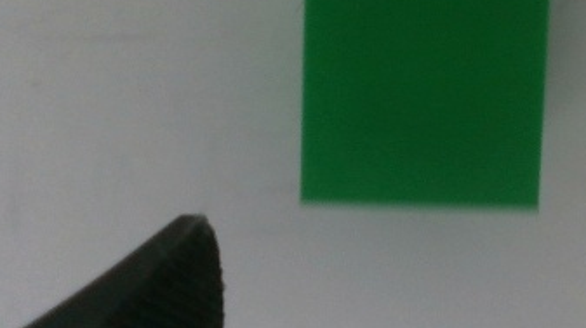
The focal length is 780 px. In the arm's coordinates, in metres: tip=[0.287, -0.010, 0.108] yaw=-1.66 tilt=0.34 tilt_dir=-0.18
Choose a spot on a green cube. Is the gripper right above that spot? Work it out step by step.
Green cube: pixel (423, 82)
Where the gripper would land: (440, 225)
Error right in the picture ≈ -0.004 m
Error up in the picture ≈ 0.029 m
Picture right, in the arm's axes = (cos(yaw), sin(yaw)) = (cos(-1.66), sin(-1.66)) = (-0.089, -0.996)
Picture up, in the arm's axes = (-sin(yaw), cos(yaw)) = (0.996, -0.089)
Move = error right * picture right + error up * picture up = -0.004 * (-0.089, -0.996) + 0.029 * (0.996, -0.089) = (0.029, 0.001) m
New position = tip + move = (0.287, -0.010) + (0.029, 0.001) = (0.316, -0.009) m
Length of the move = sqrt(0.029^2 + 0.001^2) = 0.029 m
Lined up (within 0.02 m)? 0.029 >= 0.02, so no
